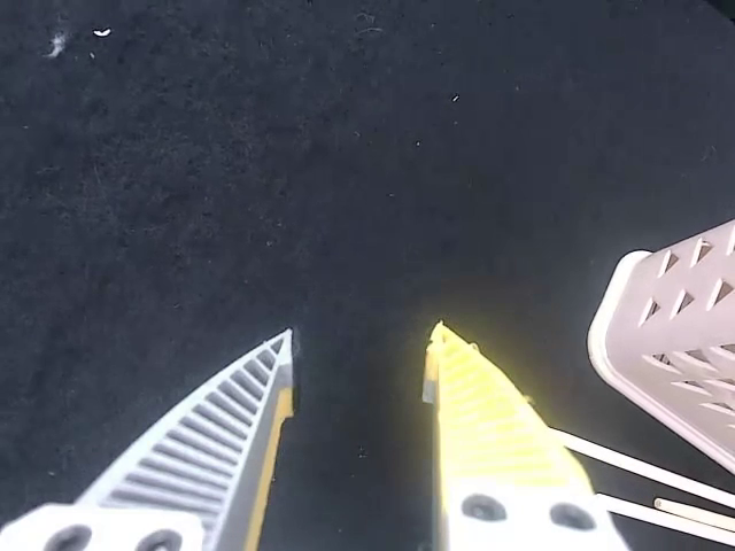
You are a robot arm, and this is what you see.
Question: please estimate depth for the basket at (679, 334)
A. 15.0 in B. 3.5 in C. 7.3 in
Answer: C

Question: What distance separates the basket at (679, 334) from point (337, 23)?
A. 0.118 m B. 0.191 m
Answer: B

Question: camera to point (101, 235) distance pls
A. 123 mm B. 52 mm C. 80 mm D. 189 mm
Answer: D

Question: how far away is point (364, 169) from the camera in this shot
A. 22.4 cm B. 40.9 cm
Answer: A

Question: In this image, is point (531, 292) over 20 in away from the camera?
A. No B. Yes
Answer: A

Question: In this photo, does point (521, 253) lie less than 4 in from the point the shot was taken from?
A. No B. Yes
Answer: A

